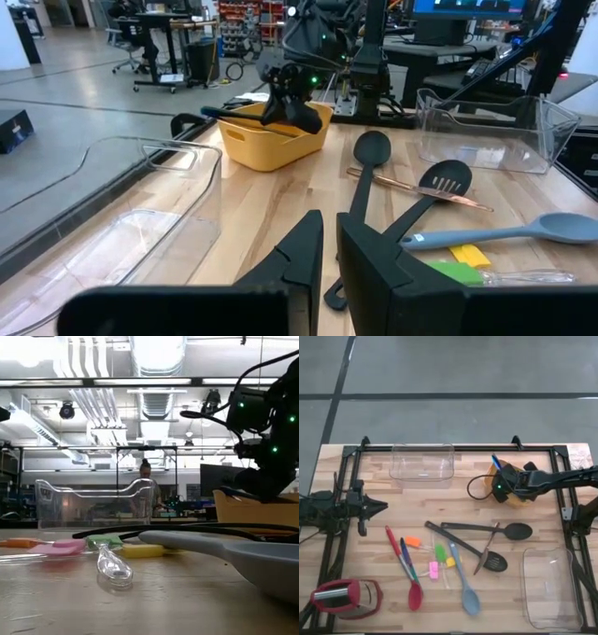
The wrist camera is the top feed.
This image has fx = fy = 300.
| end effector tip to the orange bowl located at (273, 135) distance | 0.41 m |
